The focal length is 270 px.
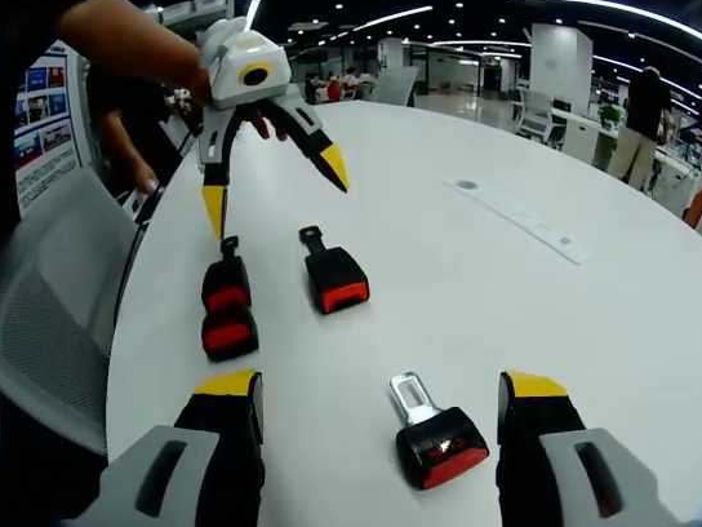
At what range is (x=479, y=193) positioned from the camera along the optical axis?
0.439m

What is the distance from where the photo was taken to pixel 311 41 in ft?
17.278

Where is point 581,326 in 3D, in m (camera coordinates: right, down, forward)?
(0.236, 0.067, 0.203)

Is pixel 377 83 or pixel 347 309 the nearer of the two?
pixel 347 309

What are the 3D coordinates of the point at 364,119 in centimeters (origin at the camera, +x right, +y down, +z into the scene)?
(5.0, -60.8, 104.5)

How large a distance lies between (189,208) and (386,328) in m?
0.486

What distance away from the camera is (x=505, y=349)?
0.670ft

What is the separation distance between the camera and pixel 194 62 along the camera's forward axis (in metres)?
0.187

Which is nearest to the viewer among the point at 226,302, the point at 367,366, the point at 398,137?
the point at 367,366

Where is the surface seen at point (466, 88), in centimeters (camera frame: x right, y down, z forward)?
(268.4, -417.1, 511.6)

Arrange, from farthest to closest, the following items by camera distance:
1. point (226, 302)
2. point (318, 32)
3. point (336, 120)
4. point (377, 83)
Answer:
point (318, 32)
point (377, 83)
point (336, 120)
point (226, 302)

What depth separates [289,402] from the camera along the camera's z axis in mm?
189

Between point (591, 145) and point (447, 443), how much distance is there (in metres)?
2.975

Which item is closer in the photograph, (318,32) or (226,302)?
(226,302)

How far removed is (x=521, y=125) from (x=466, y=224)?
2.794 metres

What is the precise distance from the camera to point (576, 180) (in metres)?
0.512

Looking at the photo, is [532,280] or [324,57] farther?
[324,57]

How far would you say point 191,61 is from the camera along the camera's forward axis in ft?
0.610

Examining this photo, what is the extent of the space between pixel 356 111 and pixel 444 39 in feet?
20.165

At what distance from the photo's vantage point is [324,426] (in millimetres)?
172

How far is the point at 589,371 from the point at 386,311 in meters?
0.210

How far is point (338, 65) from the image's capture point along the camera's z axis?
18.308 feet

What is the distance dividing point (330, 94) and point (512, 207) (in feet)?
17.709
